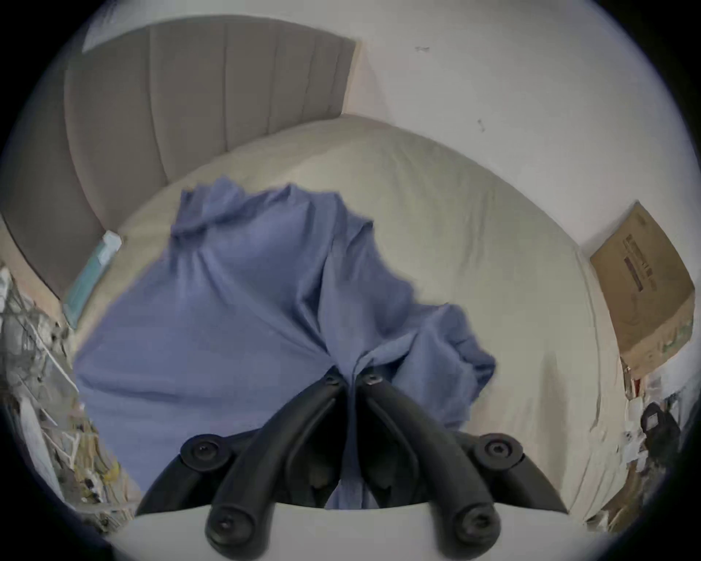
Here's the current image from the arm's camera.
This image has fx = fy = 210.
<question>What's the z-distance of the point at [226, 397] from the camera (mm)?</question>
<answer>130</answer>
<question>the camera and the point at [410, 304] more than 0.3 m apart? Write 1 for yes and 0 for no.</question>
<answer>0</answer>
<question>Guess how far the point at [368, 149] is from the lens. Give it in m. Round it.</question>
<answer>0.47</answer>
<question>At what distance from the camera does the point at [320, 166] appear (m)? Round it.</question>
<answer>0.36</answer>
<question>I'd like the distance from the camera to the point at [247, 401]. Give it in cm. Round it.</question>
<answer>13</answer>
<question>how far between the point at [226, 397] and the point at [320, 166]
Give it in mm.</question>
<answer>395</answer>
